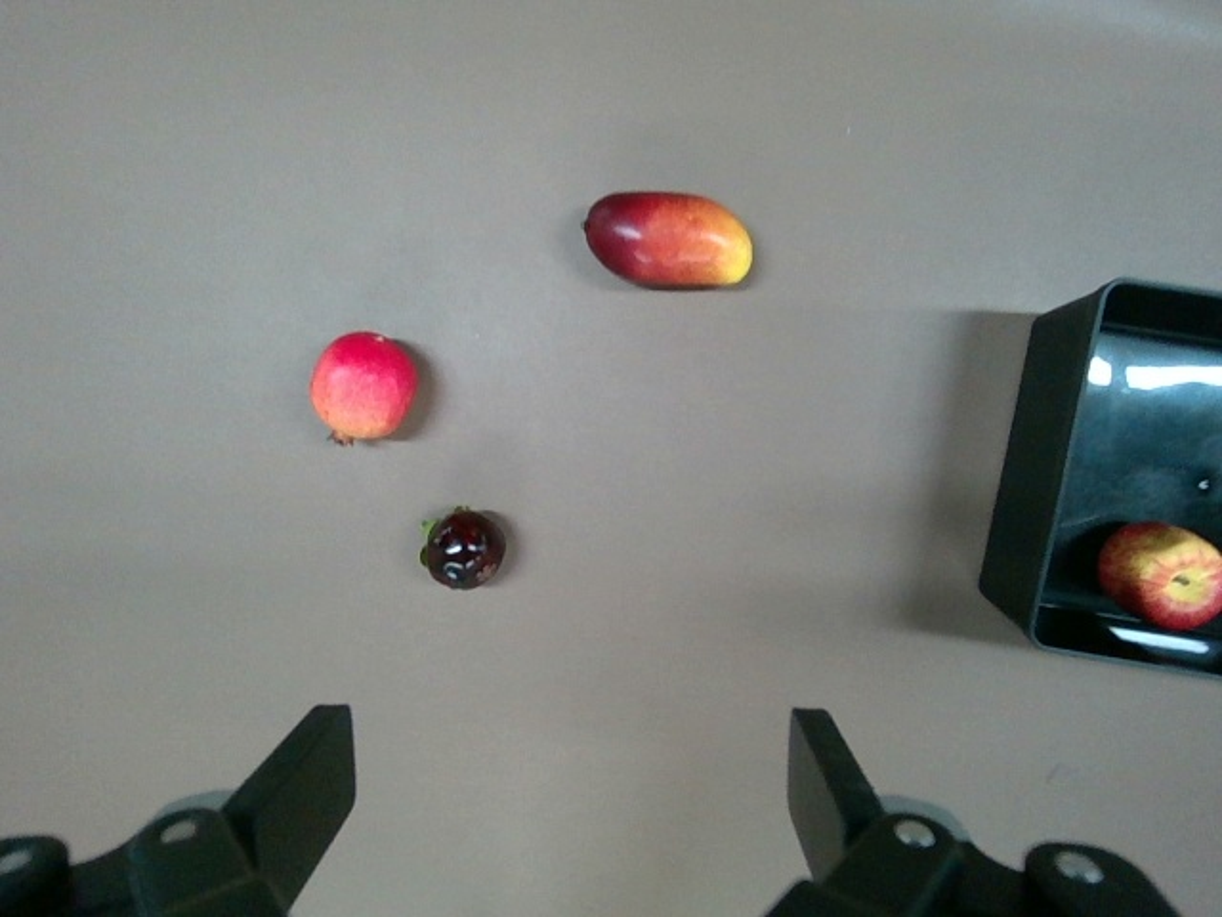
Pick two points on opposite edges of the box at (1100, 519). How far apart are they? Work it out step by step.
Real size ≈ 24.4 cm
Edge pixels: (1100, 289), (1100, 656)
Size in the image = 656 − 289 = 367 px
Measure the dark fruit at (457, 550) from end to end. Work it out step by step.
Real size ≈ 5.9 cm
Edge pixels: (432, 576), (489, 519)
Size in the image = √((489 − 432)² + (576 − 519)²) = 81 px
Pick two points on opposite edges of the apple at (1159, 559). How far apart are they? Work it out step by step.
Real size ≈ 7.3 cm
Edge pixels: (1159, 522), (1159, 625)
Size in the image = 625 − 522 = 103 px
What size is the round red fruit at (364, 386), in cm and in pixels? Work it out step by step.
Real size ≈ 7.7 cm
Edge pixels: (340, 337), (388, 434)
Size in the image = √((388 − 340)² + (434 − 337)²) = 108 px
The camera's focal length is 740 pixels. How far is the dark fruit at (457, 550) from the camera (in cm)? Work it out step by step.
Distance = focal length × real size / size in the image = 740 × 5.9 / 81 = 53.9 cm
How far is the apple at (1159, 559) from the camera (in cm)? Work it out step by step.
Distance = focal length × real size / size in the image = 740 × 7.3 / 103 = 52.4 cm
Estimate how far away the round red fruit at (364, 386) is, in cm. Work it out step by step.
Distance = focal length × real size / size in the image = 740 × 7.7 / 108 = 52.8 cm
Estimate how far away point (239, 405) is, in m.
0.60
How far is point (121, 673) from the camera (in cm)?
62.4
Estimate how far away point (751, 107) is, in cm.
55.5
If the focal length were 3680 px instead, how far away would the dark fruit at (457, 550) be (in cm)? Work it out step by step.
Distance = focal length × real size / size in the image = 3680 × 5.9 / 81 = 268.0 cm
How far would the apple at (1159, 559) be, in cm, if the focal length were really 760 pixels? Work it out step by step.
Distance = focal length × real size / size in the image = 760 × 7.3 / 103 = 53.9 cm
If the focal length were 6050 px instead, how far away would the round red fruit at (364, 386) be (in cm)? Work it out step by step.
Distance = focal length × real size / size in the image = 6050 × 7.7 / 108 = 431.3 cm
